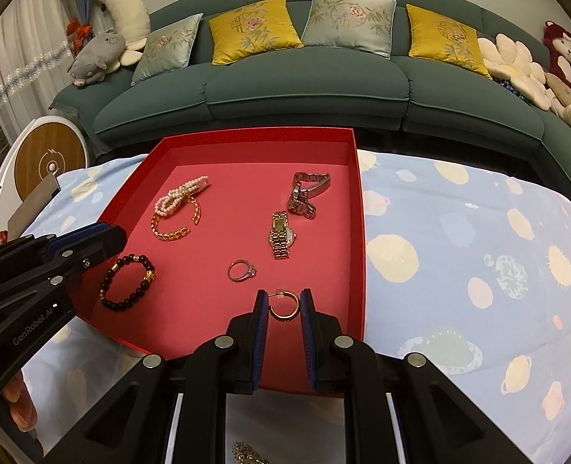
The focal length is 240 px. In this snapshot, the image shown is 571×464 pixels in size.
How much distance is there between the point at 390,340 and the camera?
0.471 feet

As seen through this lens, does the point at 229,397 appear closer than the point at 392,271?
Yes

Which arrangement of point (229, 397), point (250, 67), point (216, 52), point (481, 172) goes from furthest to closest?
point (216, 52) → point (250, 67) → point (481, 172) → point (229, 397)

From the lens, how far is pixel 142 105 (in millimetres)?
767

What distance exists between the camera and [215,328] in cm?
16.3

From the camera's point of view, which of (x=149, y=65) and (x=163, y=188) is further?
(x=149, y=65)

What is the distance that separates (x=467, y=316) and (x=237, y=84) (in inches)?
33.54

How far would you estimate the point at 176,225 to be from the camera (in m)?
0.233

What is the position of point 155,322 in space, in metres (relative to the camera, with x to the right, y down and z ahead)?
(-0.108, 0.075, 0.167)

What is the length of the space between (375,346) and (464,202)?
19.2 cm

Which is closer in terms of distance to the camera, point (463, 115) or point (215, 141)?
point (215, 141)

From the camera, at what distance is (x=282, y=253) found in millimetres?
194

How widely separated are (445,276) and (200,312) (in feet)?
0.665

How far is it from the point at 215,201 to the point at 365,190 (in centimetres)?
15.9

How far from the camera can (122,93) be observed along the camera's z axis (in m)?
0.885

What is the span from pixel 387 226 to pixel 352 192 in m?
0.045

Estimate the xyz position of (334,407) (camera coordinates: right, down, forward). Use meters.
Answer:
(0.031, 0.112, 0.120)

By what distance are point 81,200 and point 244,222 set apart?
327mm

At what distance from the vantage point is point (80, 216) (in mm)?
275

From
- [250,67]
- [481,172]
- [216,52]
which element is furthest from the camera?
[216,52]

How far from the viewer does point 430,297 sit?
0.158m

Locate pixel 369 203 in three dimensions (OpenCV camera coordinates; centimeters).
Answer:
(8.2, -2.8, 22.4)

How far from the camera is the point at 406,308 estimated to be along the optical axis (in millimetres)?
156
